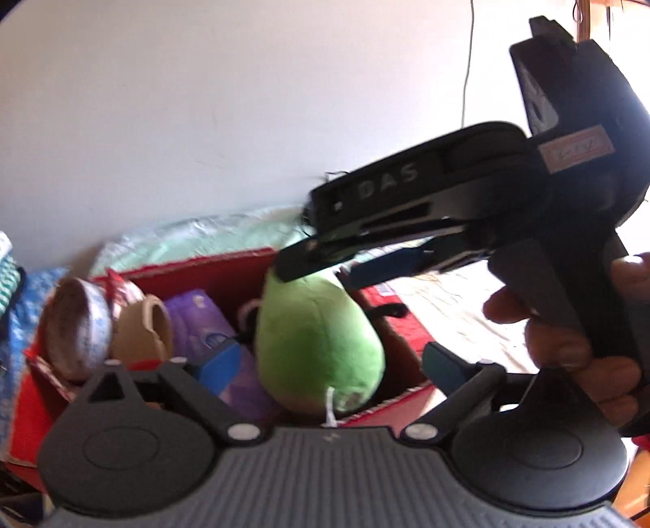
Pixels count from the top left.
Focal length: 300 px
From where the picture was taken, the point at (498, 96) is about 732 millimeters away.
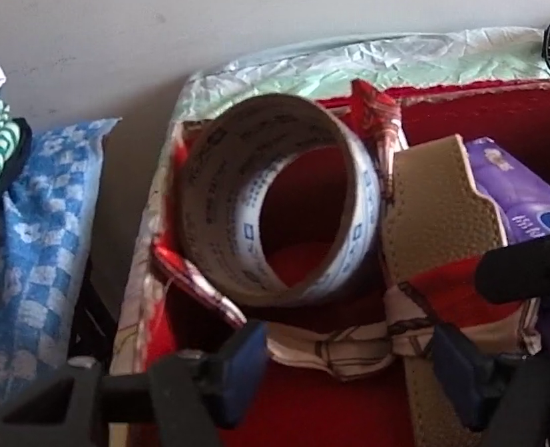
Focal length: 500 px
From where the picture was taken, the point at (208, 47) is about 590 millimeters away.
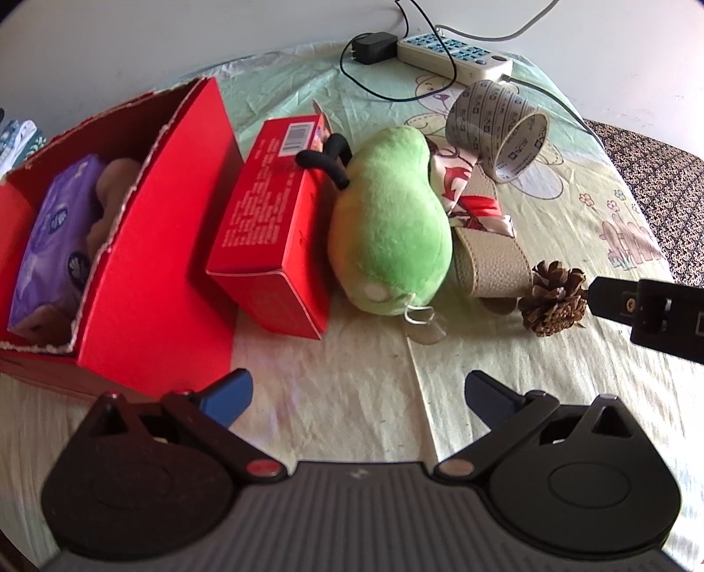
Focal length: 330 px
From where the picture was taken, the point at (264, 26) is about 400 millimeters away.
